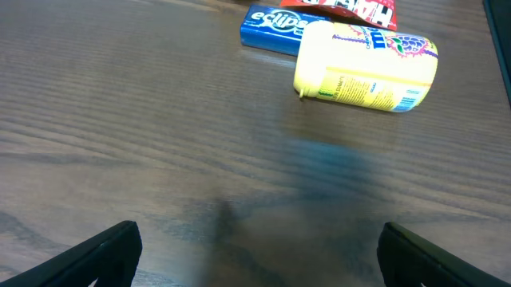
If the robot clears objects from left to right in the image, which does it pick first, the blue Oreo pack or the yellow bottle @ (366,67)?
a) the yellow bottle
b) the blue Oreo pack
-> b
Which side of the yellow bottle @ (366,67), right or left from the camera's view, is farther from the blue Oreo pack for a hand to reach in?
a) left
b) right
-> b
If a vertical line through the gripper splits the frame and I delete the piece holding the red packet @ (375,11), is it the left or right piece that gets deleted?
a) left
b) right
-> b
